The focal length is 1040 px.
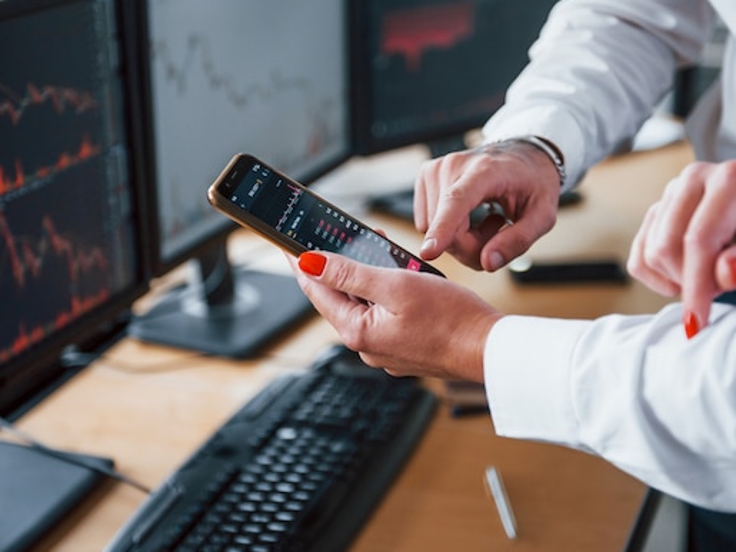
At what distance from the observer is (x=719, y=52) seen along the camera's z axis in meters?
2.59

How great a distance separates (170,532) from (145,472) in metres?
0.16

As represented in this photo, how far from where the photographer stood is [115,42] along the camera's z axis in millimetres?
1060

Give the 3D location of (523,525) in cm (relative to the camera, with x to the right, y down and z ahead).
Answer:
(15, 24, 98)

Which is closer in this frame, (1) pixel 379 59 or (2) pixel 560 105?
(2) pixel 560 105

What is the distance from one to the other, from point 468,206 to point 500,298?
0.49 metres

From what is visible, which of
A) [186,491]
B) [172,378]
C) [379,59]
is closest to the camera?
[186,491]

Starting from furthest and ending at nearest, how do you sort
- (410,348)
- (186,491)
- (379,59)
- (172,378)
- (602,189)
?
(602,189)
(379,59)
(172,378)
(186,491)
(410,348)

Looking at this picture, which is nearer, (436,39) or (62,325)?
(62,325)

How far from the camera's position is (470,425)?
3.77 feet

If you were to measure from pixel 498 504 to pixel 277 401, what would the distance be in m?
0.27

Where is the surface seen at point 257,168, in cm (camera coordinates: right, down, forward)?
(-10, -9, 91)

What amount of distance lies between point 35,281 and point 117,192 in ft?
0.46

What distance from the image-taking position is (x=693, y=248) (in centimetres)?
67

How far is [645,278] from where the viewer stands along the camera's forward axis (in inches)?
28.7

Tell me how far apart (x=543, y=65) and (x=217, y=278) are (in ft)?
1.71

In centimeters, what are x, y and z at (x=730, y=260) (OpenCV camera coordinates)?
(23, -1, 67)

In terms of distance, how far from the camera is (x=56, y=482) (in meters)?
1.04

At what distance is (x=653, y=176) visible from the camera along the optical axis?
1871mm

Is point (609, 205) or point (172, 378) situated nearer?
point (172, 378)

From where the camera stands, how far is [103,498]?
40.9 inches

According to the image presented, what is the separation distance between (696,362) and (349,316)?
29 cm

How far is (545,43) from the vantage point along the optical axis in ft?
4.21
